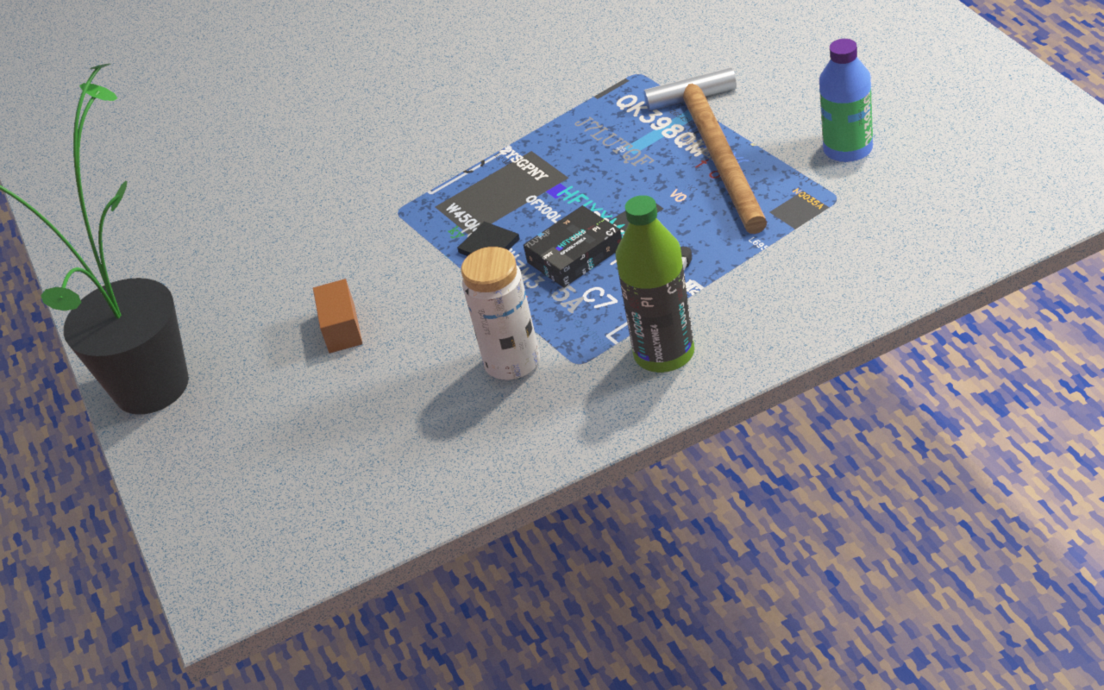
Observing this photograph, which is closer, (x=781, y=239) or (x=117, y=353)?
(x=117, y=353)

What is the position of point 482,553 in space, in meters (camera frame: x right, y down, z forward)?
(-0.108, 0.324, 2.571)

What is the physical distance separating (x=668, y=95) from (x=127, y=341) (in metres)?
0.718

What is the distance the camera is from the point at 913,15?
207.5 cm

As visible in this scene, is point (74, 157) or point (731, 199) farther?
point (731, 199)

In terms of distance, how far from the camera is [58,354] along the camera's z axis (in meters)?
3.079

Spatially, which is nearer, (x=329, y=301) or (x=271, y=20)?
(x=329, y=301)

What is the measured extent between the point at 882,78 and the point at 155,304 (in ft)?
2.947

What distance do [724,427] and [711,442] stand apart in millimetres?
1006

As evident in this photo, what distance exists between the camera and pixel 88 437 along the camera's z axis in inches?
114.35

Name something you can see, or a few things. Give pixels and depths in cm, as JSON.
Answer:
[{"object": "jar", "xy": [499, 313], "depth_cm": 165.1}, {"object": "block", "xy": [337, 316], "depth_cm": 178.1}]

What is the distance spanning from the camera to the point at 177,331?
5.736 feet

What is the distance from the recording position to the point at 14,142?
7.218 ft

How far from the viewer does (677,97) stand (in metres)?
2.005

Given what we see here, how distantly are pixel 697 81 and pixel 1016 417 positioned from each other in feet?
3.005

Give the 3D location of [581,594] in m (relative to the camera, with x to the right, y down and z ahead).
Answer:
(0.045, 0.375, 2.482)

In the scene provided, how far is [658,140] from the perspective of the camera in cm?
197.6

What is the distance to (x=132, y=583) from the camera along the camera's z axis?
2.644 metres
